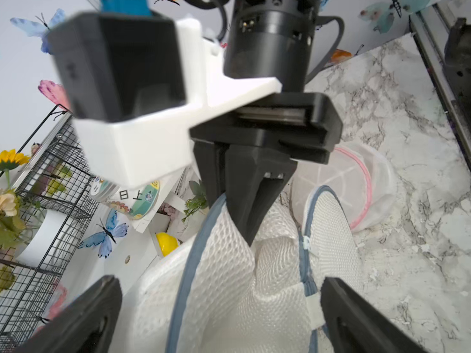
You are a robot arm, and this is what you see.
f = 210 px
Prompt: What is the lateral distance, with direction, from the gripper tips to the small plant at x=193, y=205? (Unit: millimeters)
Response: 56 mm to the left to line up with the small plant at x=193, y=205.

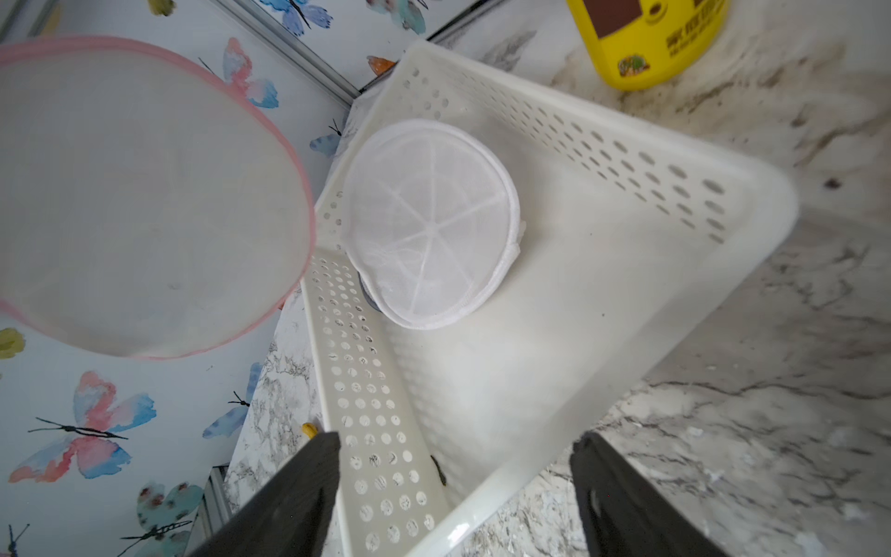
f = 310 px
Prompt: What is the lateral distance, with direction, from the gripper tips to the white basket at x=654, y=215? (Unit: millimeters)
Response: 120 mm to the right to line up with the white basket at x=654, y=215.

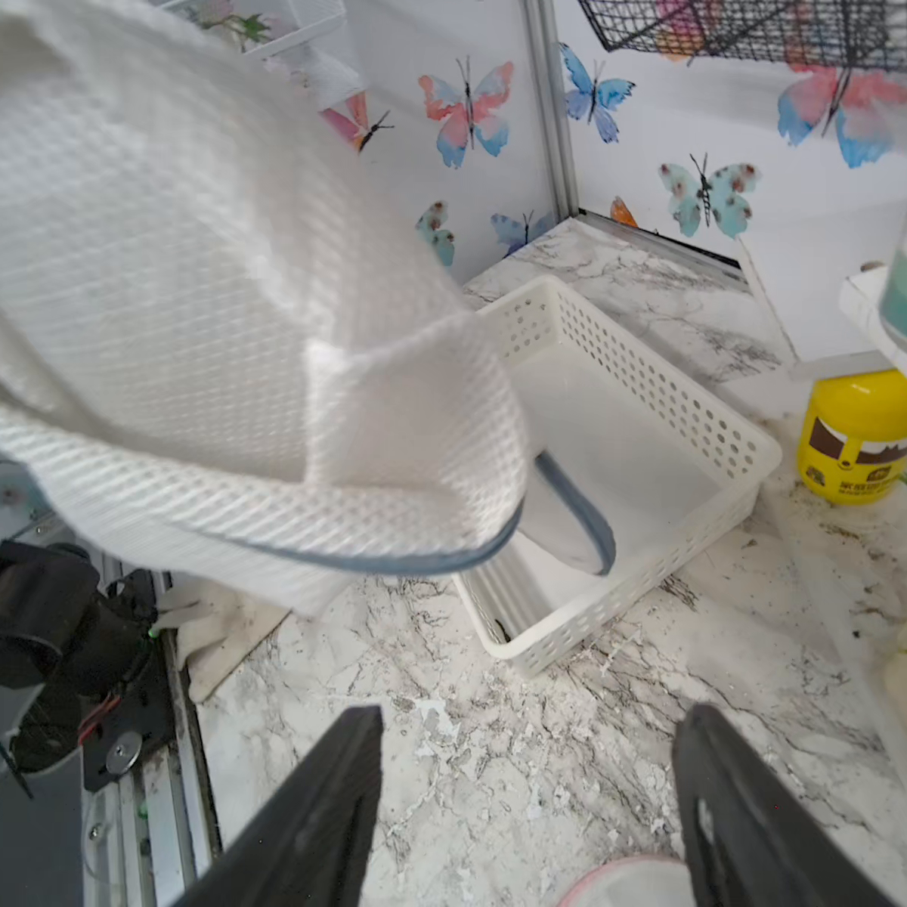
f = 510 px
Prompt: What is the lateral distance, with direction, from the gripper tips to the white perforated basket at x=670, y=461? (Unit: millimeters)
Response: 144 mm to the right to line up with the white perforated basket at x=670, y=461.

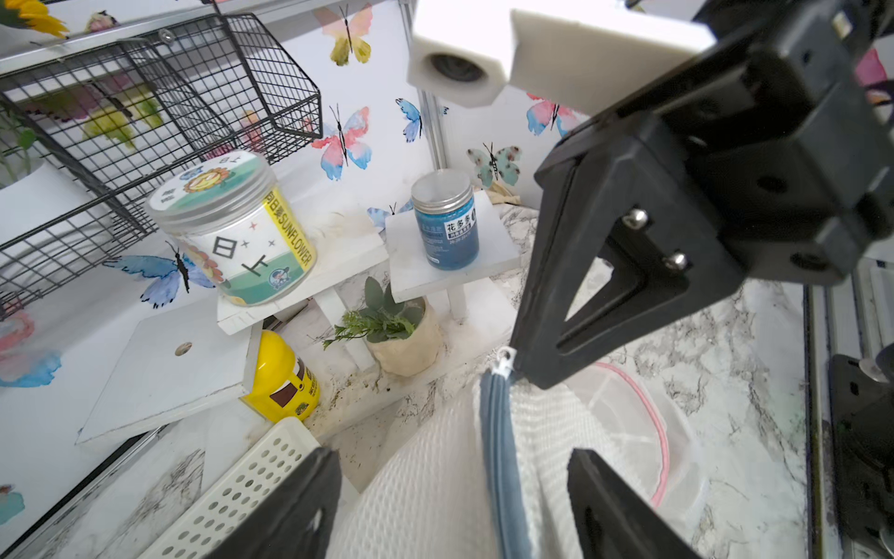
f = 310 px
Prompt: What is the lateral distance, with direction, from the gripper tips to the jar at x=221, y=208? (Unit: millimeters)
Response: 154 mm to the left to line up with the jar at x=221, y=208.

